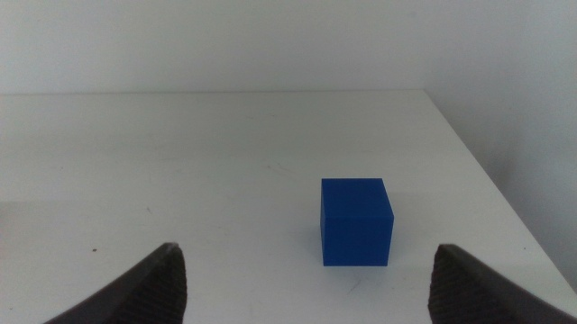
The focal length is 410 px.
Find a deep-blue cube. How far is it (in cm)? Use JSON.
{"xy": [357, 217], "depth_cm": 29.4}
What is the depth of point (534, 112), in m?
0.570
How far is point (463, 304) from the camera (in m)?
0.099
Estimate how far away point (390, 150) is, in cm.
47.8
